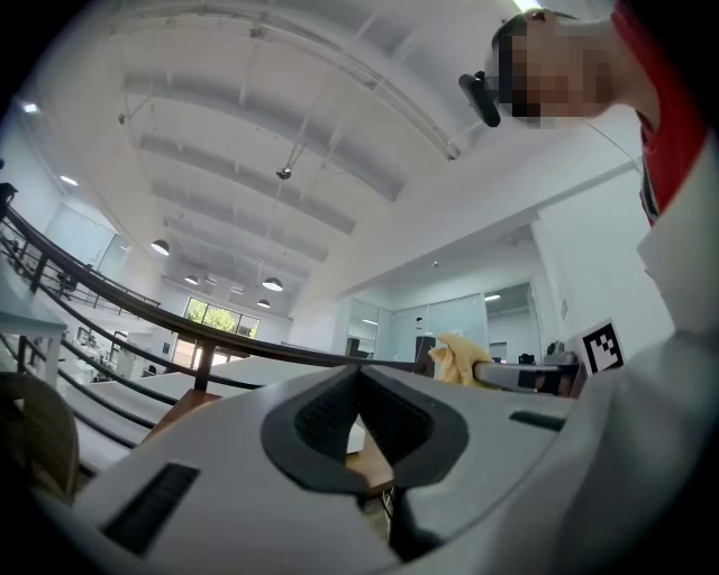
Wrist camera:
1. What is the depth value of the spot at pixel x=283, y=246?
~15.0 feet
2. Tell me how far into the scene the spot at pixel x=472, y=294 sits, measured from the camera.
~10.5 feet
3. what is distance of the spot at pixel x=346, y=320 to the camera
~13.3 feet
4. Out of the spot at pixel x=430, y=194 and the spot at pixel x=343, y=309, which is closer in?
the spot at pixel x=430, y=194
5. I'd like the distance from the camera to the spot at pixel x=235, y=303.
~18.7 feet
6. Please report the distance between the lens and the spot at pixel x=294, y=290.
~22.5 feet
